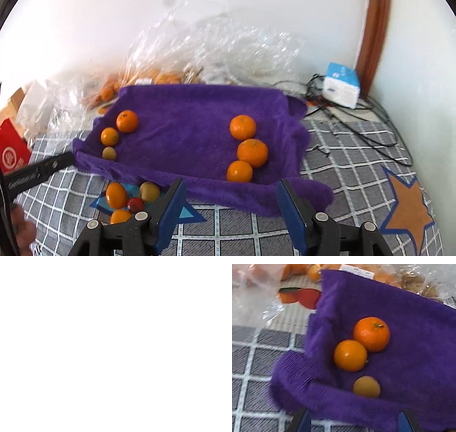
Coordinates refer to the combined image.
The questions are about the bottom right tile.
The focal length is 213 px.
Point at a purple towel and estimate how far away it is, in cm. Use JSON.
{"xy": [427, 341], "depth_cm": 29.7}
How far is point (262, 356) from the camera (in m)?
0.211
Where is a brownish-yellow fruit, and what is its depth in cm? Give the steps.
Position in the image: (366, 386)
Edges: (354, 383), (380, 390)
Size in pixels = sqrt((380 - 354)^2 + (390 - 383)^2) = 27 px
True size: about 2.6 cm
Depth = focal length * true size / size in pixels = 213 * 2.6 / 27 = 20.5 cm
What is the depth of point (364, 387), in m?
0.197
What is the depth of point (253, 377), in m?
0.195
